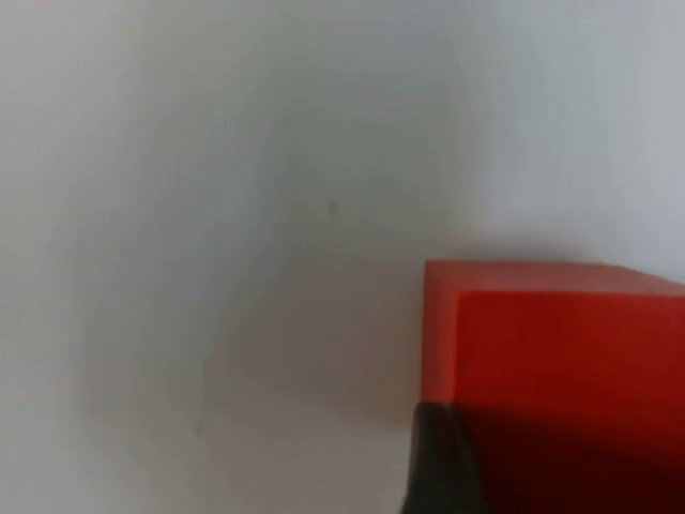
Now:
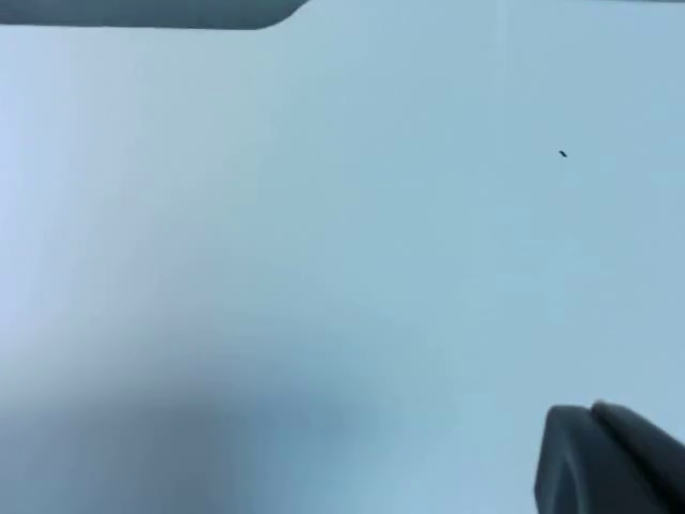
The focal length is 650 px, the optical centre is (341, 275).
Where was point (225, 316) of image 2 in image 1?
out of view
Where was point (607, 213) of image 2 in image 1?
out of view
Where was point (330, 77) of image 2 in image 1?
out of view
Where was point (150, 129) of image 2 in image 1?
out of view
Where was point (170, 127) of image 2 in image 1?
out of view
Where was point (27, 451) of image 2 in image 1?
out of view
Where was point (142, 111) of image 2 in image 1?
out of view
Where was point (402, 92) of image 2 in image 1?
out of view
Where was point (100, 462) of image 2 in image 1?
out of view
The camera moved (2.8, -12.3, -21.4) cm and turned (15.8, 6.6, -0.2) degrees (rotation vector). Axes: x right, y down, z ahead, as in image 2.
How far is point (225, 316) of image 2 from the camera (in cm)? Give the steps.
Match in image 1: out of view, so can't triangulate
Depth by eye ~ 41.0 cm
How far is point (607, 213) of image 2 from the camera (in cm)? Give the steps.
Match in image 1: out of view, so can't triangulate
Depth by eye ~ 44.6 cm
